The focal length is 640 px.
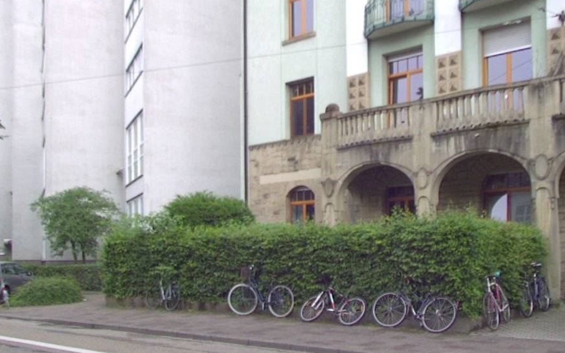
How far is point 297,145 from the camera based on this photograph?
2228cm

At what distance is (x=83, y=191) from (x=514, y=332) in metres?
24.0

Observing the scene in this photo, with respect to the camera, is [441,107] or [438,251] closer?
[438,251]

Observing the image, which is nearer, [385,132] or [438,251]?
[438,251]

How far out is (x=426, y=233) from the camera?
11.9 meters

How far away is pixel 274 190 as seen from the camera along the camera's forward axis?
22816mm

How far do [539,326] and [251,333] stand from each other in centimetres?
544

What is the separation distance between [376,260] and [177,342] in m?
4.17

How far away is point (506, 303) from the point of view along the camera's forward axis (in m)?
12.4

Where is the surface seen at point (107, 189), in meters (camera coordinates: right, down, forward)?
(-9.39, 0.70, 34.65)

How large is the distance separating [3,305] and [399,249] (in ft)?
45.0

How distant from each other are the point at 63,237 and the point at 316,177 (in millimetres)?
14145

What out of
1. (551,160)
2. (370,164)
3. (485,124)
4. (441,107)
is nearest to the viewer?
(551,160)

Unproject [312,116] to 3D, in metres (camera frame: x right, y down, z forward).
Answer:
(1.04, -1.95, 21.93)

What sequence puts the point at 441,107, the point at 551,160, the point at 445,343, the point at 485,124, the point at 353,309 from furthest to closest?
the point at 441,107 → the point at 485,124 → the point at 551,160 → the point at 353,309 → the point at 445,343

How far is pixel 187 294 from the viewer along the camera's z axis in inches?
645

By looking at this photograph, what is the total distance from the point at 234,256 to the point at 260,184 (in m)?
8.14

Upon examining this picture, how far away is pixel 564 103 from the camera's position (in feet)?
47.3

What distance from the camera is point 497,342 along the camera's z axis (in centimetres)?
1018

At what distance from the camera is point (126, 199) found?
33.0 metres

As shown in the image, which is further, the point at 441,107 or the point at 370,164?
the point at 370,164

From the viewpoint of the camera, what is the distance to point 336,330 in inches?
472

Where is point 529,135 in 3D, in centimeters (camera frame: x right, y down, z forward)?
(570, -89, 1487)
